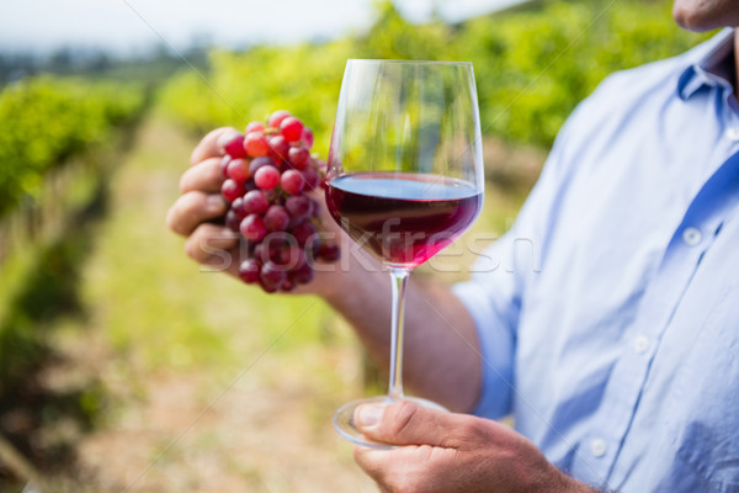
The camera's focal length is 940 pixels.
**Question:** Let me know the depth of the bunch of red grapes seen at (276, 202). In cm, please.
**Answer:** ~60.3 cm

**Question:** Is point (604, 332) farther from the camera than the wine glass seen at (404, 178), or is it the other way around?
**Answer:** point (604, 332)

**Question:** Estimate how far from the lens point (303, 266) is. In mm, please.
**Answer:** ~633 mm

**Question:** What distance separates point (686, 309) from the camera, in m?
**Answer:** ~0.605 m

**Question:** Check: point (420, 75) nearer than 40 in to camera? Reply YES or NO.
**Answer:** YES

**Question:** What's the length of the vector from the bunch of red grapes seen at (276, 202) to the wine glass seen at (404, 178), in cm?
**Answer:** ~9.5 cm

